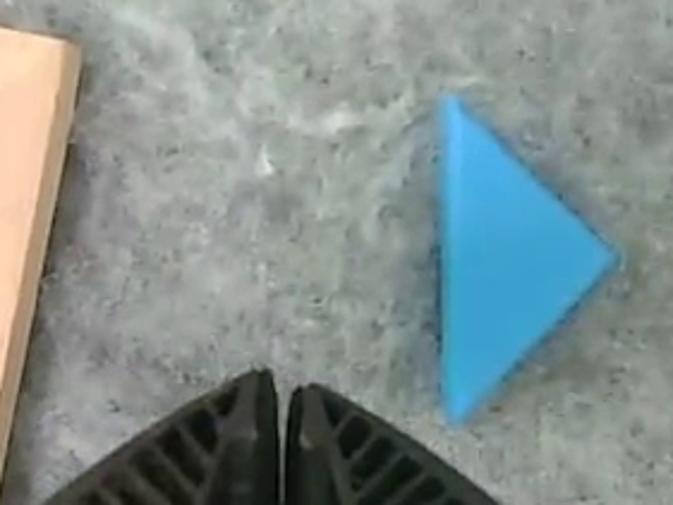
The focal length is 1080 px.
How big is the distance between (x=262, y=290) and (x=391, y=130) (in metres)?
0.03

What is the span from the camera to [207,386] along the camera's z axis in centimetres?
16.4

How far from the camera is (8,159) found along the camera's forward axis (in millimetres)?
156

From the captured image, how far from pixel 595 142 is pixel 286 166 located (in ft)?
0.15

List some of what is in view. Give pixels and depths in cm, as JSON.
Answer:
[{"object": "light blue triangle", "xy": [499, 252], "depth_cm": 15.3}]

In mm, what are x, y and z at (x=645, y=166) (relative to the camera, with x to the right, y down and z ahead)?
(46, -13, 159)

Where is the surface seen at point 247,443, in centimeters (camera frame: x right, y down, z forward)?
(-1.0, 2.1, 11.7)

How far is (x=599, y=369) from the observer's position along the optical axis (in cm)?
16.2

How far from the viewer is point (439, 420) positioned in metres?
0.16

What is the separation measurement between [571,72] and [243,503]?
0.269 feet

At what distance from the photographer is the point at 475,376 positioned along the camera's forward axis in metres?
0.16

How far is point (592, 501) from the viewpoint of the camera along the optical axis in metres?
0.16

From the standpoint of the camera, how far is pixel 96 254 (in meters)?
0.16

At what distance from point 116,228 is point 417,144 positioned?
0.154 feet

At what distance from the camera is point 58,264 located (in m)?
0.16
